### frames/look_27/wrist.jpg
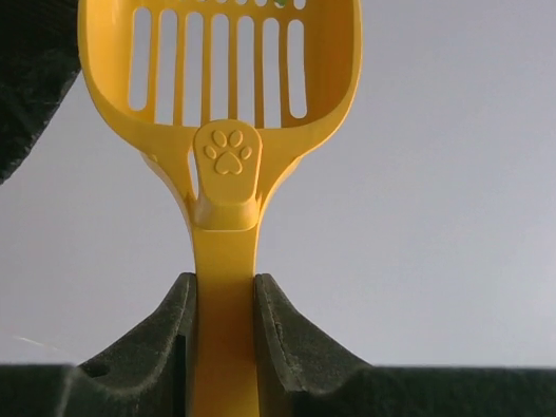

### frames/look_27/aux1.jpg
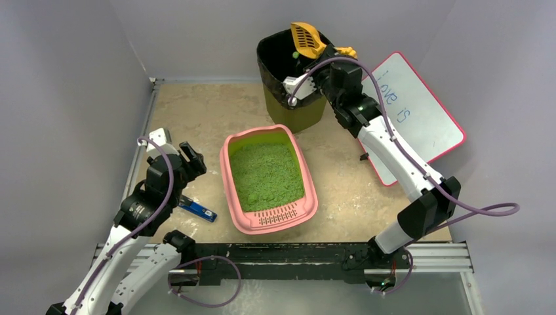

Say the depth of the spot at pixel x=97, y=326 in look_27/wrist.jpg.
59.4cm.
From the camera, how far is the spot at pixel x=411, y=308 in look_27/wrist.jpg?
64.9cm.
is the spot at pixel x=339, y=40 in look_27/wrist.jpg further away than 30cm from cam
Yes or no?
No.
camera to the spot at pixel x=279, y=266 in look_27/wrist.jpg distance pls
58.7cm.
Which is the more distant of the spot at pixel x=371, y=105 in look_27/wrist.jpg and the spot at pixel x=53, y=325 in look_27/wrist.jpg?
The spot at pixel x=53, y=325 in look_27/wrist.jpg.
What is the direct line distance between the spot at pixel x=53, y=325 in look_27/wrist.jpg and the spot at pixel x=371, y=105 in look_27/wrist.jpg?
49.3cm.
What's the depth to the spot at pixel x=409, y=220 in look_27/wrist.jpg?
57.2cm.
